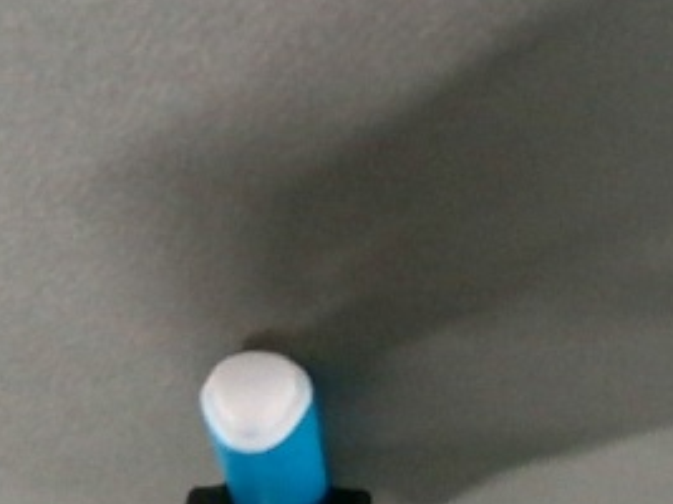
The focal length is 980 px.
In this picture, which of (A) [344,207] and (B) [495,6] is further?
(A) [344,207]

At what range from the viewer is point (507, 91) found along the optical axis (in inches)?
3.98

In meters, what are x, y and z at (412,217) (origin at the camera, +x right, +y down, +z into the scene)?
(0.009, -0.004, 0.115)

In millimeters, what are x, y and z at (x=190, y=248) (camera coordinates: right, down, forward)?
(-18, -1, 121)

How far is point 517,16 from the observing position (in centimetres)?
9.5

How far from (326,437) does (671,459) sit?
0.171 feet

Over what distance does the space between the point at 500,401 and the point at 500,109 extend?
52mm

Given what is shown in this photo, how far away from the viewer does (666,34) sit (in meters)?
0.095

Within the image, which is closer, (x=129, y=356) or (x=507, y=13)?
(x=507, y=13)

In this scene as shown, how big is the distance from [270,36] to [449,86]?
0.063 ft

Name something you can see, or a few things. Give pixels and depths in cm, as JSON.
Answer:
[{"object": "marker", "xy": [265, 492], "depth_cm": 13.8}]

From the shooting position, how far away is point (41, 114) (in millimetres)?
106

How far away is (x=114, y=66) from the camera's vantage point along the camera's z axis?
101 millimetres

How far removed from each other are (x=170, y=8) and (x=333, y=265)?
40 mm

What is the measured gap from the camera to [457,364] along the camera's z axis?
0.134 m

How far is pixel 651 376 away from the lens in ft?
0.441

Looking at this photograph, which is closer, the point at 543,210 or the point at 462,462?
the point at 543,210

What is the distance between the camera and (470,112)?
0.339 feet
